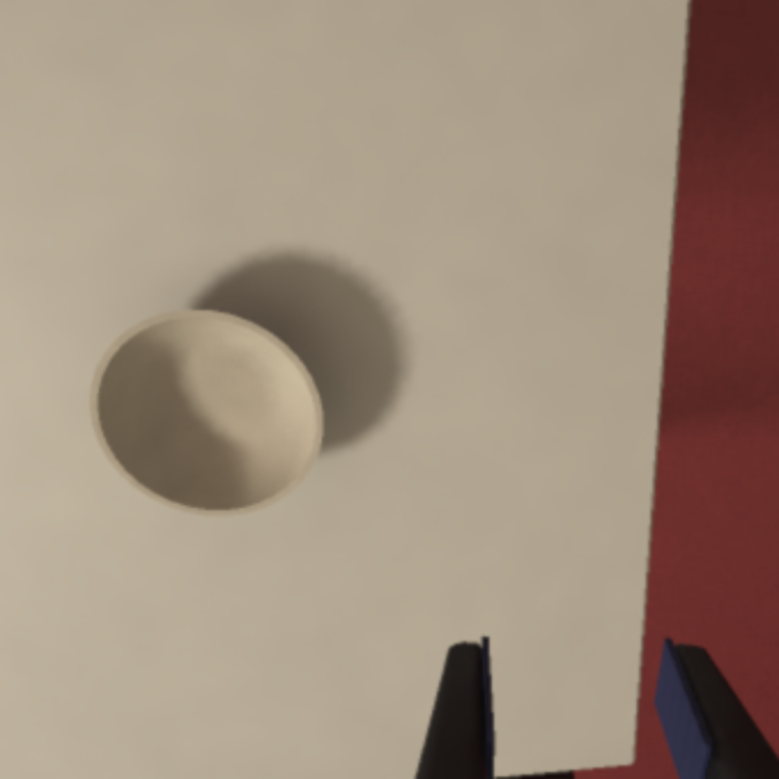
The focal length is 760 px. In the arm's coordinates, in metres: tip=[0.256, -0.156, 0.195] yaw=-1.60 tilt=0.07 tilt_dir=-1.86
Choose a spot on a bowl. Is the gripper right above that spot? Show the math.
Bowl: at (205, 412)
Spot straight below the gripper: (453, 252)
Gap right in the picture ~ -0.108 m
Gap up in the picture ~ -0.070 m
Picture right, in the arm's axes = (cos(yaw), sin(yaw)) = (cos(-1.60), sin(-1.60)) = (-0.029, -1.000)
Picture up, in the arm's axes = (-sin(yaw), cos(yaw)) = (1.000, -0.029)
Move = gap right * picture right + gap up * picture up = -0.108 * (-0.029, -1.000) + (-0.070) * (1.000, -0.029) = (-0.067, 0.110) m
New position = tip + move = (0.256, -0.156) + (-0.067, 0.110) = (0.189, -0.046) m
Distance to move = sqrt((-0.067)**2 + 0.110**2) = 0.129 m
Lined up (within 0.02 m)? 0.129 >= 0.02, so no
